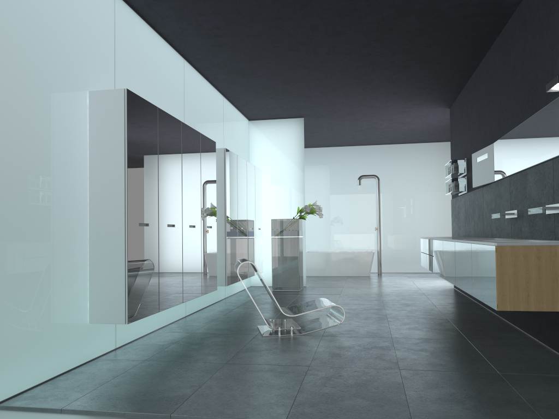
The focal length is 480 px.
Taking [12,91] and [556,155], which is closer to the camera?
[12,91]

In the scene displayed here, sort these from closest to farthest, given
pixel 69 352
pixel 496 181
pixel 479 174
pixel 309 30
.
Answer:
pixel 69 352
pixel 309 30
pixel 496 181
pixel 479 174

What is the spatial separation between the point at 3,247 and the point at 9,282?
0.26 meters

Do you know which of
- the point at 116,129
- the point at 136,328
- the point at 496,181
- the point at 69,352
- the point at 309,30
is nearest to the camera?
the point at 69,352

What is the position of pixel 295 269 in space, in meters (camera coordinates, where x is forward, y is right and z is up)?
(9.96, 0.33, -1.01)

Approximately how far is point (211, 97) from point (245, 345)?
188 inches

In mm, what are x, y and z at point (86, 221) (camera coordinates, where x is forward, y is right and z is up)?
(4561, -1818, -16)

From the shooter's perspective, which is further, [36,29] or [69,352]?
[69,352]

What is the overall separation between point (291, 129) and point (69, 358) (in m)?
7.66

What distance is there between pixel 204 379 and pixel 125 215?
170cm

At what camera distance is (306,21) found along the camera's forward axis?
5.95 meters

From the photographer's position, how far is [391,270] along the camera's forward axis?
14125 millimetres

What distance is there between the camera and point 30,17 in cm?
385

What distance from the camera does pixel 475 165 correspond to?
7.44m

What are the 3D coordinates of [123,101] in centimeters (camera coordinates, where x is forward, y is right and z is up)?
(456, -147, 112)

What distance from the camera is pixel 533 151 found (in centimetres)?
511

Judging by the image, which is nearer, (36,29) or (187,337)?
(36,29)

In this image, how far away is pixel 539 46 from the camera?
16.4 feet

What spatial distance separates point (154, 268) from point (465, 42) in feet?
16.9

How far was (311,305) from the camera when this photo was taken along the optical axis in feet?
19.6

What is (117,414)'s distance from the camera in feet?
10.6

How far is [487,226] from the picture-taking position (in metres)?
7.15

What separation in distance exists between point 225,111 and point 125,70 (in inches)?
155
